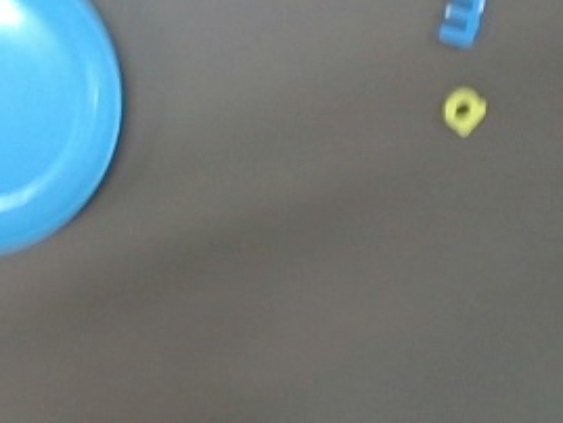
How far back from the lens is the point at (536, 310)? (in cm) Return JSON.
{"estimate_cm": 61.0}
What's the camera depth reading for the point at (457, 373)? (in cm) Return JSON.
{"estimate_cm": 61.3}
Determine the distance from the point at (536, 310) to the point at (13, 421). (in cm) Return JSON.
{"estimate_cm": 38.1}
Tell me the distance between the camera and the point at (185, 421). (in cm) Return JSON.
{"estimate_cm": 58.9}
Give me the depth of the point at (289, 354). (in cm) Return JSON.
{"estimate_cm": 58.8}
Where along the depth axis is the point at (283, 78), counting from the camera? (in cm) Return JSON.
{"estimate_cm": 53.5}
